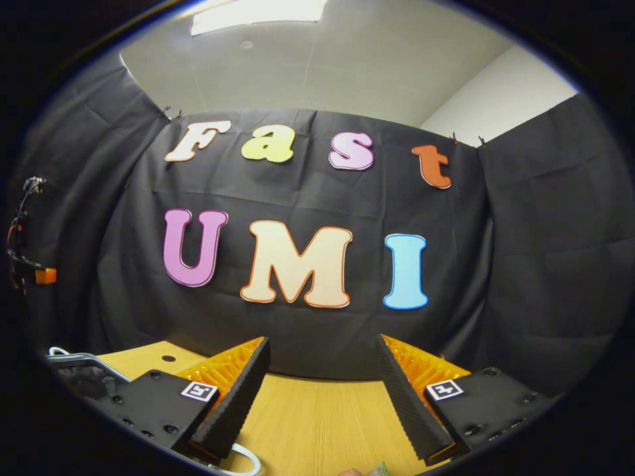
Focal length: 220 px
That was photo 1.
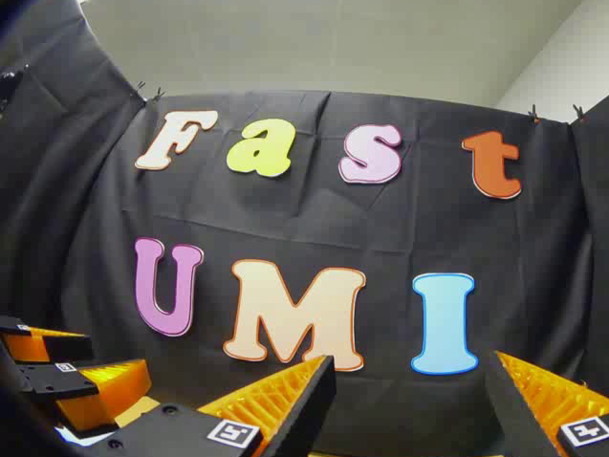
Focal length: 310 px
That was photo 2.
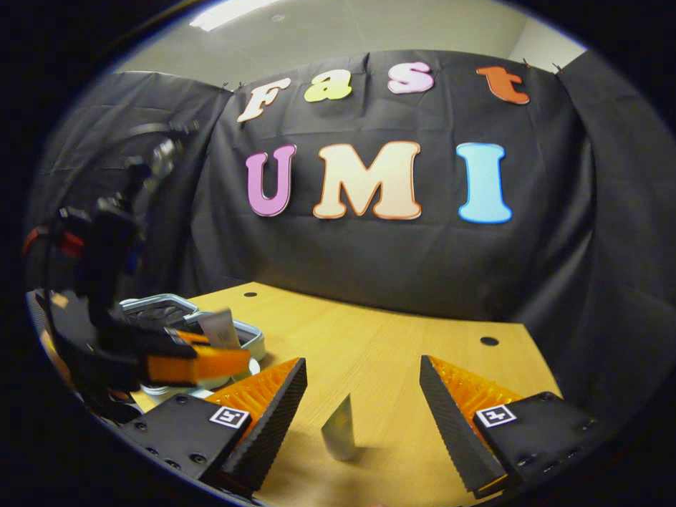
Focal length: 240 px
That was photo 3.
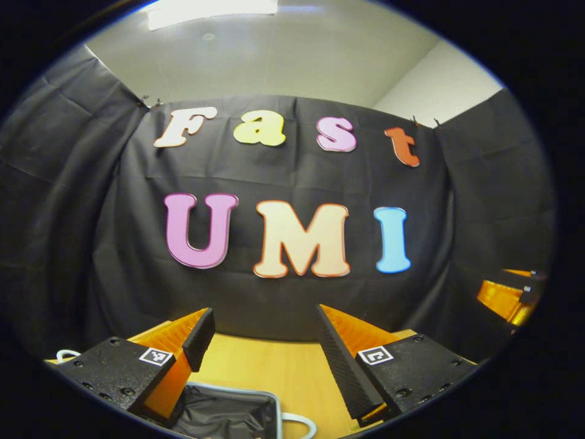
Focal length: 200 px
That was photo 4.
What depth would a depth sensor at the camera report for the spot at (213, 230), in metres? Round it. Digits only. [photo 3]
1.01

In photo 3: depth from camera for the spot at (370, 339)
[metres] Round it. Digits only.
0.55

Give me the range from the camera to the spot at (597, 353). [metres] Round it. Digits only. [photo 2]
0.51

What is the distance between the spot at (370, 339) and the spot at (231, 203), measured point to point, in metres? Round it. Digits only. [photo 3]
0.86

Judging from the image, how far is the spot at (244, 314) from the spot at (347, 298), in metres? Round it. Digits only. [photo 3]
0.36

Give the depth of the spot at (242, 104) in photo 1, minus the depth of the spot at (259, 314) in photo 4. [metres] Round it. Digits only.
1.26

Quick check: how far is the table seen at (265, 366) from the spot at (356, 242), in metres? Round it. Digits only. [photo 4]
0.57

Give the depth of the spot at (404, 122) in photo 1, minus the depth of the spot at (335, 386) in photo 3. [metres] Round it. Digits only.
1.63

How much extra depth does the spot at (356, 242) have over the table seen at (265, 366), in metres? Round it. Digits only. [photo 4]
0.27

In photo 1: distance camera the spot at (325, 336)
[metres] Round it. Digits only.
0.62

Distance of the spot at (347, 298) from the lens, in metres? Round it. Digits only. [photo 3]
0.79

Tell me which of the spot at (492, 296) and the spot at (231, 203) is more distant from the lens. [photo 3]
spot at (231, 203)

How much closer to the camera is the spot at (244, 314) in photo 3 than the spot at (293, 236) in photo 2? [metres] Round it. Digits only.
0.17

